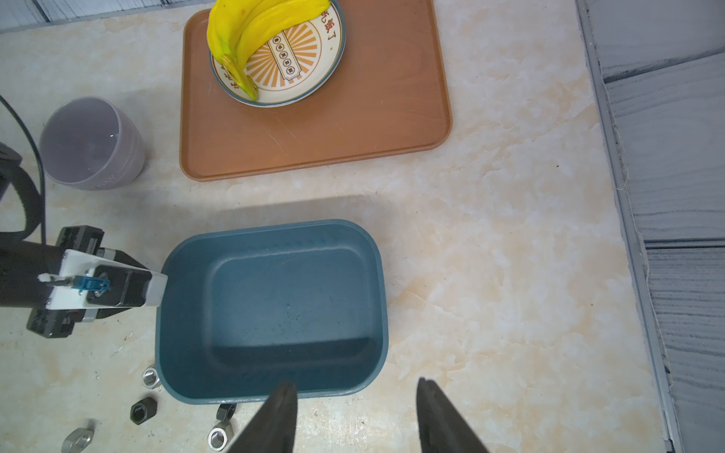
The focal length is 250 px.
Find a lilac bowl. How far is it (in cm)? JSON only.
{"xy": [90, 145], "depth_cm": 35.5}
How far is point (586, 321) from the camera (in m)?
0.29
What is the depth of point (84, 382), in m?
0.33
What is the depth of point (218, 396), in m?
0.25
